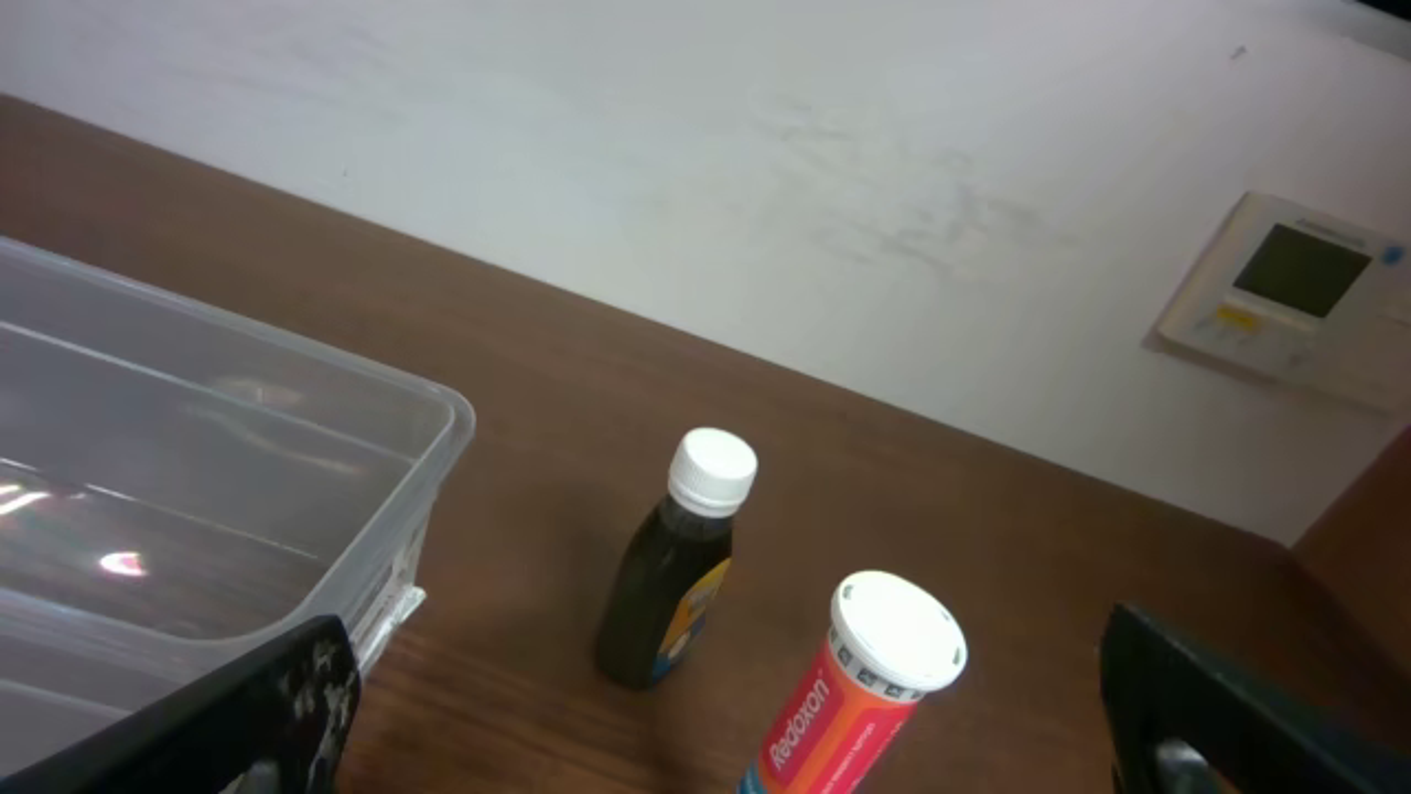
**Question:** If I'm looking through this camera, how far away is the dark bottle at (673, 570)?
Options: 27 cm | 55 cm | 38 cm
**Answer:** 27 cm

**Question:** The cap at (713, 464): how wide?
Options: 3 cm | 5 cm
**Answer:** 3 cm

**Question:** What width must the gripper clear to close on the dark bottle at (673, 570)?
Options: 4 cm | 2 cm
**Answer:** 4 cm

